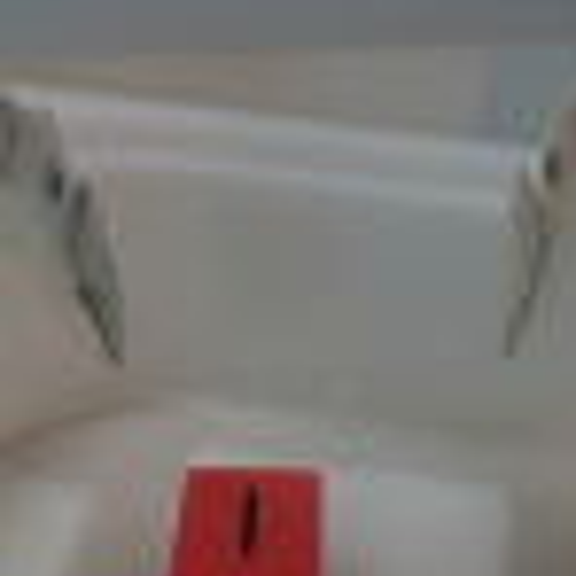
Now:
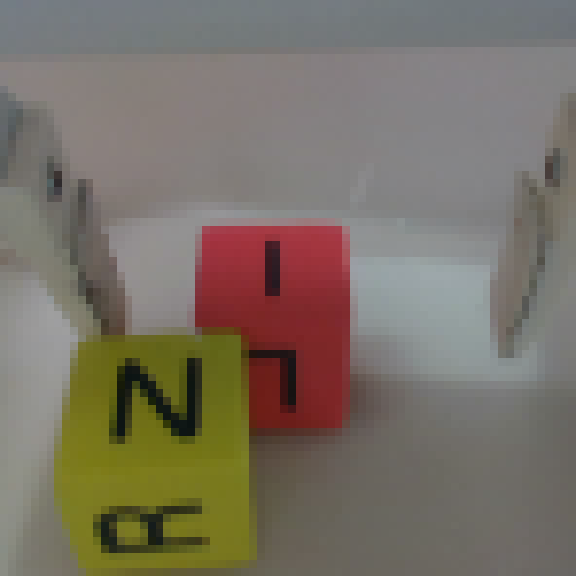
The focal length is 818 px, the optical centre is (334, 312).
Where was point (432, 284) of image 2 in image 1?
[405, 500]
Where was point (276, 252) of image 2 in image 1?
[255, 503]
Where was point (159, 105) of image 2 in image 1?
[159, 315]
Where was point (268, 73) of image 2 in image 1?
[262, 296]
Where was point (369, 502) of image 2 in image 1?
out of view
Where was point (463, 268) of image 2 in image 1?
[436, 483]
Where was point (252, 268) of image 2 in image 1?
[231, 522]
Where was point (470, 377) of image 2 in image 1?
out of view
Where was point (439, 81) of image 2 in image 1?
[422, 313]
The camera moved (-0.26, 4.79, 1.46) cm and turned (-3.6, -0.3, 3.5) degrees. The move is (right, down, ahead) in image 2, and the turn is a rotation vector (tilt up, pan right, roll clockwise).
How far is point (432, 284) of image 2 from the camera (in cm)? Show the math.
In image 1: (405, 500)
Lens distortion: small
With the camera's turn undone = (405, 500) rotated by (3.6, 0.3, -3.5) degrees = (418, 442)
Parallax in y = 442 - 284 = 158 px
Pixels from centre = 442 - 312 = 130 px
Depth = (focal length * move down - pixels from centre * move ahead) / parallax = (818 * 4.79 - 130 * 1.46) / 158 = (3918.22 - 189.8) / 158 = 3728.42 / 158 = 23.6 cm
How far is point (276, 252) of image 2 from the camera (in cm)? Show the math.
In image 1: (255, 503)
Lens distortion: small
With the camera's turn undone = (255, 503) rotated by (3.6, 0.3, -3.5) degrees = (270, 454)
Parallax in y = 454 - 252 = 202 px
Pixels from centre = 454 - 312 = 142 px
Depth = (focal length * move down - pixels from centre * move ahead) / parallax = (818 * 4.79 - 142 * 1.46) / 202 = (3918.22 - 207.32) / 202 = 3710.9 / 202 = 18.4 cm
